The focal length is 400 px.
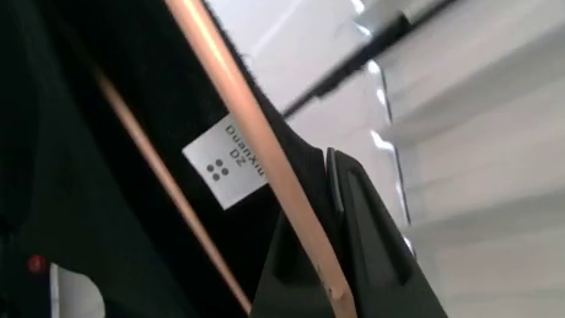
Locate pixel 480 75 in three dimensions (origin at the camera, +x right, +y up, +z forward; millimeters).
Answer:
(641, 270, 1281)

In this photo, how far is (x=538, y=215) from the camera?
112.2 cm

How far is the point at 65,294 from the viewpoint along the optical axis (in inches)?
29.28

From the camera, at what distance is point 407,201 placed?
1567 millimetres

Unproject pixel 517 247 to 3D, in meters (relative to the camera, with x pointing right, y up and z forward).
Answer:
(0.716, -0.270, 1.180)

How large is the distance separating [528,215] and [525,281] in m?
0.20

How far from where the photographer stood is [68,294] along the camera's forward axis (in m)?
0.75

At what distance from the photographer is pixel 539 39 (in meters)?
1.12

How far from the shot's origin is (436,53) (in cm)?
147.8

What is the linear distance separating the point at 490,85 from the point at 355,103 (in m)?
0.51

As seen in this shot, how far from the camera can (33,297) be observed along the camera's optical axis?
72.5cm

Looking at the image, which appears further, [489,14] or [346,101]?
[346,101]

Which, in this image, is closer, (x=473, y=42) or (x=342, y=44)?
(x=473, y=42)

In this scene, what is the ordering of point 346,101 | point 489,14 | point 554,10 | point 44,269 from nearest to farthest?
point 44,269 → point 554,10 → point 489,14 → point 346,101

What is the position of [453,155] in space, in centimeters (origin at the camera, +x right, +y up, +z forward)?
(60.9, 1.2, 140.5)

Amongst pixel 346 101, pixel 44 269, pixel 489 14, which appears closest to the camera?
pixel 44 269

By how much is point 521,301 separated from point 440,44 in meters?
0.91

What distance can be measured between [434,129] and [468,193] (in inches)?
10.71

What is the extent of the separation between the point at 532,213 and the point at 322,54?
3.050ft

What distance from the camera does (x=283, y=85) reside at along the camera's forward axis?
4.776 feet

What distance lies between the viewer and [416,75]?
1556mm

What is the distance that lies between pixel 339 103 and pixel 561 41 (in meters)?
0.74

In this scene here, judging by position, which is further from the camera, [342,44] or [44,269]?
[342,44]
